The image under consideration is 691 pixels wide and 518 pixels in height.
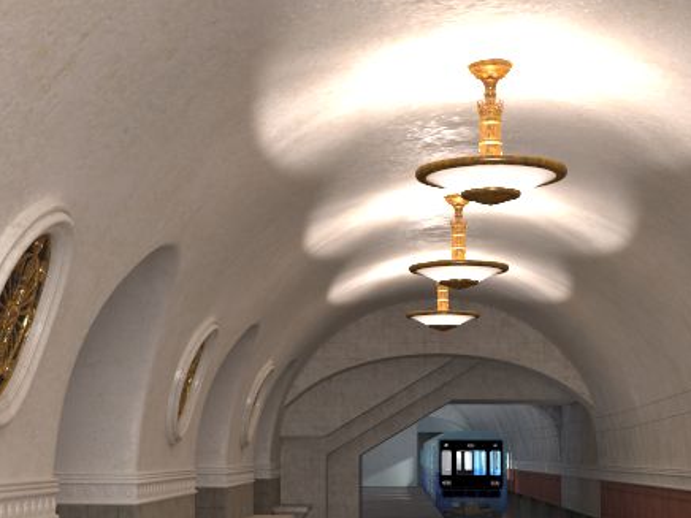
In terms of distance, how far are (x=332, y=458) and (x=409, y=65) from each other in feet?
56.8

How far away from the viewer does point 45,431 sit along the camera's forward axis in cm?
816

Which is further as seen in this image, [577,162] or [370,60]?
[577,162]

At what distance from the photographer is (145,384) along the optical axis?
36.6 feet

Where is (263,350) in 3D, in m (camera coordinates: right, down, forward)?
(-1.03, 1.16, 17.68)

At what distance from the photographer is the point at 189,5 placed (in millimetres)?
6584

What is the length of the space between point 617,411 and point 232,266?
35.3ft

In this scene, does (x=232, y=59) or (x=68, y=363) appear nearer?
(x=232, y=59)

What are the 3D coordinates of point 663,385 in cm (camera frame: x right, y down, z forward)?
(392, 157, 1747)

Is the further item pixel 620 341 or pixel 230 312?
pixel 620 341

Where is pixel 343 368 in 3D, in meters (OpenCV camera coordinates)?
(-0.04, 1.85, 23.74)

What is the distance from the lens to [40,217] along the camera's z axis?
6.67 m

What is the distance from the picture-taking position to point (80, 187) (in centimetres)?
723

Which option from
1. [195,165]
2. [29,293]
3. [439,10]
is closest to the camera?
[29,293]

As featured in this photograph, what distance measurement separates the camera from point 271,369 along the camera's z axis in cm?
1895

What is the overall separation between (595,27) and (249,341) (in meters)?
8.61

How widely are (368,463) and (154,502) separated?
4952cm

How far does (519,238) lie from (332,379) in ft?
28.5

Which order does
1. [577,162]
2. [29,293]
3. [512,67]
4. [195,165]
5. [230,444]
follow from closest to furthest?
[29,293] → [195,165] → [512,67] → [577,162] → [230,444]

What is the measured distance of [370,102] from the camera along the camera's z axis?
10024mm

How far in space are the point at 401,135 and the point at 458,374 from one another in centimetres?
1435

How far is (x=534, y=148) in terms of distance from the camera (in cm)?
1201

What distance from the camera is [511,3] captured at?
8.35 m
